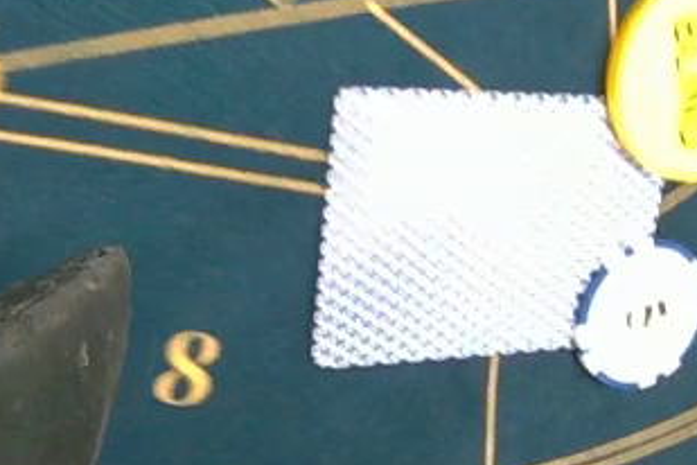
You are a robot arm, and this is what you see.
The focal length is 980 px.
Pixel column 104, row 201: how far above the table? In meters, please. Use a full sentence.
Relative to the table, the height of pixel column 104, row 201 is 0.000 m.
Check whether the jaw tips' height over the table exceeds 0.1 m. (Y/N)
N
